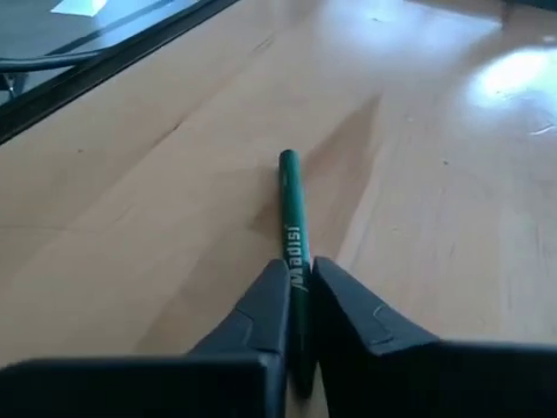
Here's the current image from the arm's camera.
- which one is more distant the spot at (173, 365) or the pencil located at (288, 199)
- The pencil located at (288, 199) sits farther back.
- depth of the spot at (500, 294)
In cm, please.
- About 8.5 cm.
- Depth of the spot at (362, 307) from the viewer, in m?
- 0.073 m, roughly.
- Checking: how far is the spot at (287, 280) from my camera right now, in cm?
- About 8.0 cm from the camera.
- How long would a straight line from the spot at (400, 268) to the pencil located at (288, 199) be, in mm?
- Approximately 32 mm.
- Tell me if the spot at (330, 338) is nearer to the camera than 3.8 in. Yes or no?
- Yes
